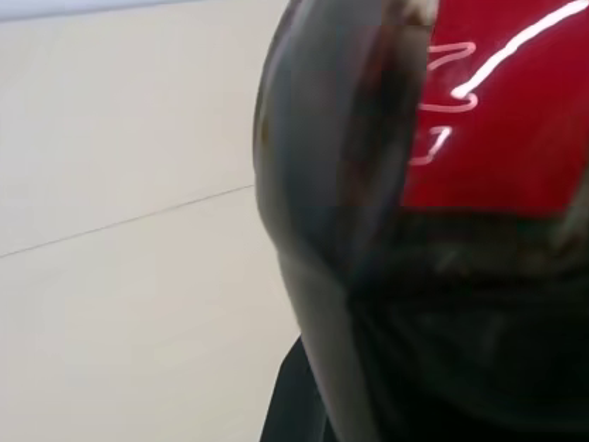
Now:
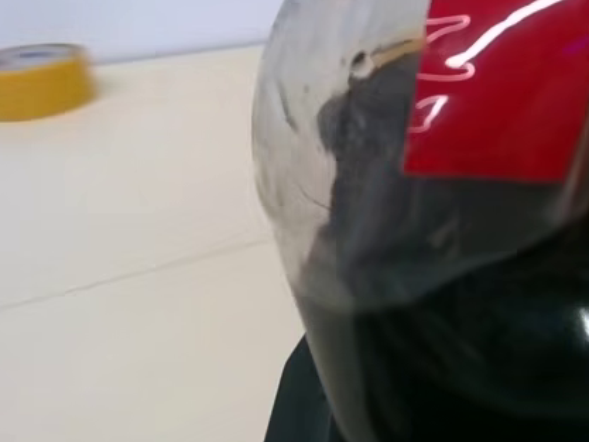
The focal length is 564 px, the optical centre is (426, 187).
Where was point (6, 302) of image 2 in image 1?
out of view
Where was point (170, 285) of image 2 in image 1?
[35, 263]
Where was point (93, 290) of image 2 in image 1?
out of view
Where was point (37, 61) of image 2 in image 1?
out of view
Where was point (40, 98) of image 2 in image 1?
out of view
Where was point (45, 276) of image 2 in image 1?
out of view
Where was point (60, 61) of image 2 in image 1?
out of view
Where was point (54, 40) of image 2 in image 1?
out of view
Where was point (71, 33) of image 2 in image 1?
out of view
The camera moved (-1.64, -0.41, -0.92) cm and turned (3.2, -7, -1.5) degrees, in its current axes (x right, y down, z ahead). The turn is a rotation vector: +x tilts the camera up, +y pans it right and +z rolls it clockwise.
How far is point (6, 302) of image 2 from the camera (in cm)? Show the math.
Match in image 1: out of view, so can't triangulate
Depth by eye ≈ 24.0 cm
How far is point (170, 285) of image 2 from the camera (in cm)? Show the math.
Match in image 1: (35, 263)
Lens distortion: too large to triangulate
Depth by eye ≈ 24.9 cm
